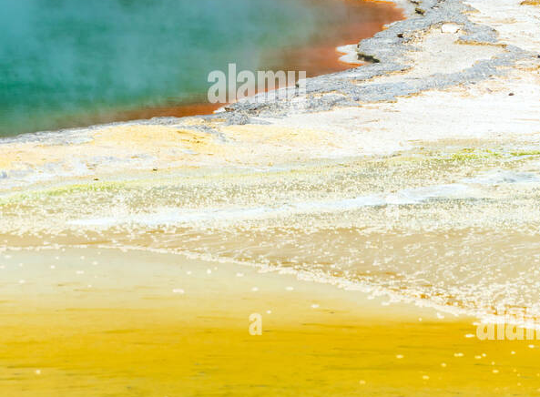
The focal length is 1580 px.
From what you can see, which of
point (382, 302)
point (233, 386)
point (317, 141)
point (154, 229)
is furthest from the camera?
point (317, 141)

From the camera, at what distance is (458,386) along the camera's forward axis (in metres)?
10.1

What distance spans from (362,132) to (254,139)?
1.37m

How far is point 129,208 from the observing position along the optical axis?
1516 cm

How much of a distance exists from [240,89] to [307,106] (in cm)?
252

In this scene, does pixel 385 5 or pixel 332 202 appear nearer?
pixel 332 202

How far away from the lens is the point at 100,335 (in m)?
11.2

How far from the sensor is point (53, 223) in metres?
14.6

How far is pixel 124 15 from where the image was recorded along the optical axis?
29157 millimetres

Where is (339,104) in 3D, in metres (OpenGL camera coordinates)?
(0.90, 1.23, -20.55)

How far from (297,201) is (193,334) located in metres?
4.27

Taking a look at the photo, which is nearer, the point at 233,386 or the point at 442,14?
the point at 233,386

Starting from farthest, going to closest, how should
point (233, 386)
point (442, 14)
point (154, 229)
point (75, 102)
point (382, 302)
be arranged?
point (442, 14)
point (75, 102)
point (154, 229)
point (382, 302)
point (233, 386)

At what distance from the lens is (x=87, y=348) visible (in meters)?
10.9

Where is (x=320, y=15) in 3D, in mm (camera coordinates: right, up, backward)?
(929, 3399, -29155)

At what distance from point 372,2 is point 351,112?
10.9m

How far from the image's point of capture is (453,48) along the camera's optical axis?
2470 cm

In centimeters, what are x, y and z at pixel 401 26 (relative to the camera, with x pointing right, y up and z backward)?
(224, 293, -2692)

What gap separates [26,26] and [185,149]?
11113 millimetres

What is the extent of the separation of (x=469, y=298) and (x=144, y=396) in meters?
3.38

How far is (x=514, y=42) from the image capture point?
25.2m

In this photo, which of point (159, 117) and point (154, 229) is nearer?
point (154, 229)

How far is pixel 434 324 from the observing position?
11608 mm
